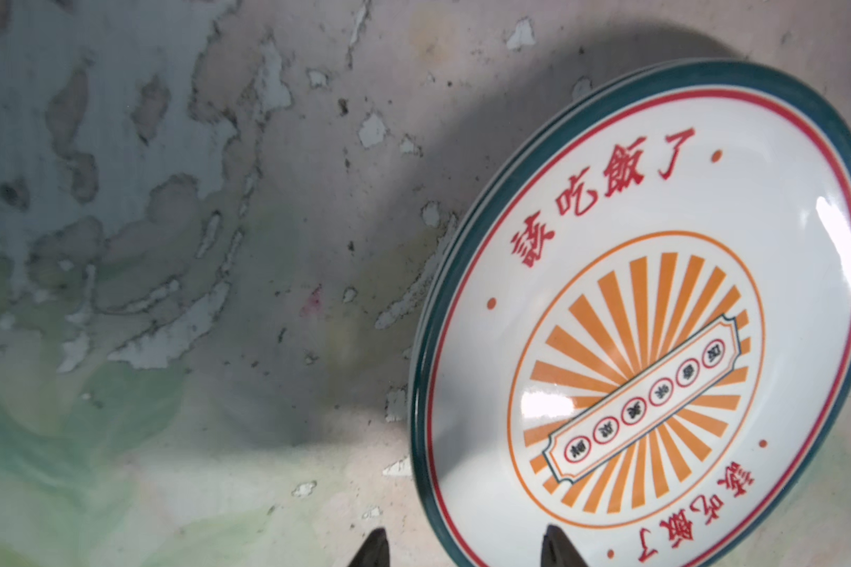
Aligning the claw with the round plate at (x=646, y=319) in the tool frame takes 0.06 metres to the right and 0.04 metres up.
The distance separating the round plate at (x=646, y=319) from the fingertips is 0.09 metres.
